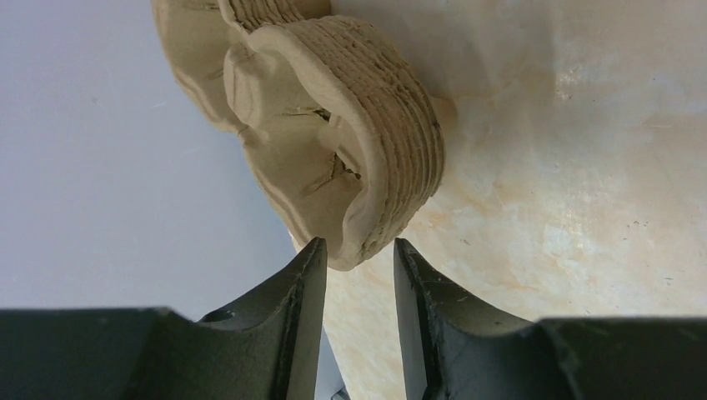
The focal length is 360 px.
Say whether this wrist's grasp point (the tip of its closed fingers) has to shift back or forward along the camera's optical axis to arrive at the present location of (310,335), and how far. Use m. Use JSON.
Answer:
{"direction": "back", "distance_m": 0.051}

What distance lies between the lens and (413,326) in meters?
0.094

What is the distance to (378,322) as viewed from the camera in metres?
0.342

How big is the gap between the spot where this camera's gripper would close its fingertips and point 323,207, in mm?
57

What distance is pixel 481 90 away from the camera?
0.169 metres

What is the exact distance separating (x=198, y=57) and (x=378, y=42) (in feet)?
0.455

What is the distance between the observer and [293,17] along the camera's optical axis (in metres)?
0.199

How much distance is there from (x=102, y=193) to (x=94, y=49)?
5.39 inches

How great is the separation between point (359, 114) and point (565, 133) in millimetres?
86

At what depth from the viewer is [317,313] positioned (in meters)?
0.112

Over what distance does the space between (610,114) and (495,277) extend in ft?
0.359

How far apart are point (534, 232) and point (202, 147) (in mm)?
356

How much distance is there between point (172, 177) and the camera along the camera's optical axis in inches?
15.26

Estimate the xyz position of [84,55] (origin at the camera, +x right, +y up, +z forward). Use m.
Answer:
(-0.257, 0.135, 0.333)

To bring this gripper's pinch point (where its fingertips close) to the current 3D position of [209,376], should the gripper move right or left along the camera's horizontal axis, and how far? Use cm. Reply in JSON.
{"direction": "left", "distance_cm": 1.7}

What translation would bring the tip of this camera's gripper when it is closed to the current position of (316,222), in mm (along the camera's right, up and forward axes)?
(-23, 7, 47)

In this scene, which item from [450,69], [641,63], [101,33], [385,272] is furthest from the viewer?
[101,33]

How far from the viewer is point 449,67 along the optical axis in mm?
177

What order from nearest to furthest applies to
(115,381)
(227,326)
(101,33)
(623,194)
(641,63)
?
1. (115,381)
2. (227,326)
3. (641,63)
4. (623,194)
5. (101,33)

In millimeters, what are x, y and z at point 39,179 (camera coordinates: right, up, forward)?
(-288, 18, 320)

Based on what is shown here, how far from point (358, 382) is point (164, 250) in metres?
0.281

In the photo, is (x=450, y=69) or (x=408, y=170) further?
(x=450, y=69)

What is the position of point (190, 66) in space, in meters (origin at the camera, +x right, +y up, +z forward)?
(-0.110, 0.087, 0.232)

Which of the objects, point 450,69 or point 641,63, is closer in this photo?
point 641,63

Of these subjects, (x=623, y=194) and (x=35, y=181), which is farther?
(x=35, y=181)

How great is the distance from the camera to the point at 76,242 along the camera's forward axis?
340 millimetres

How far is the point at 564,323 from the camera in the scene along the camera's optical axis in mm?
32
